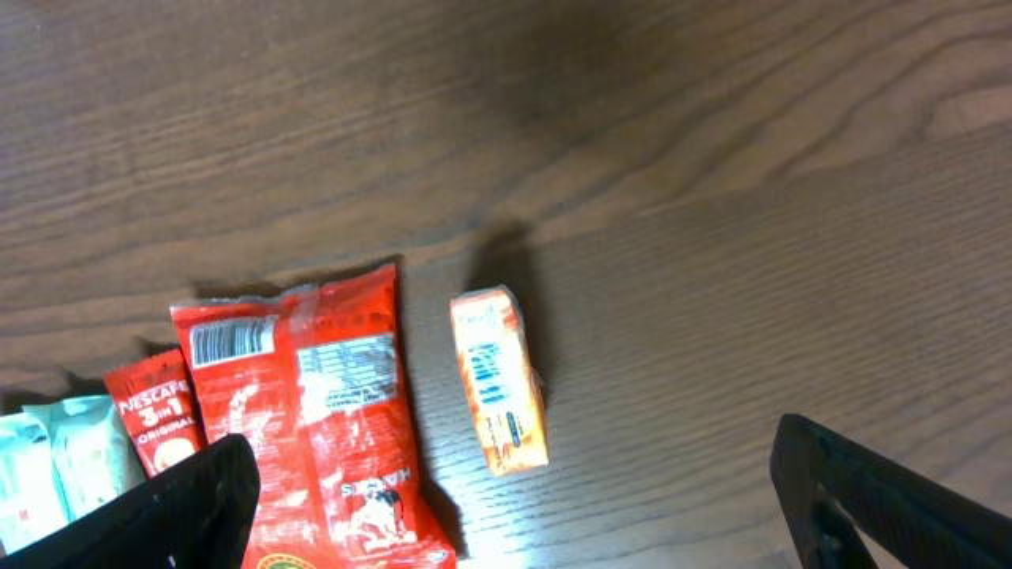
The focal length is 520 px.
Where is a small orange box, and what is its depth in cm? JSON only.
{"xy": [497, 373], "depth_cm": 20.8}
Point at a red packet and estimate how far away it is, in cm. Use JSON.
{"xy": [149, 386], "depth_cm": 24.9}
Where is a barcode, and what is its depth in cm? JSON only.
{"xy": [226, 340], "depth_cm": 23.7}
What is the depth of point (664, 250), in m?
0.25
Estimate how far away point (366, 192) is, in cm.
26.0
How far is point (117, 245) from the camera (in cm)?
26.5
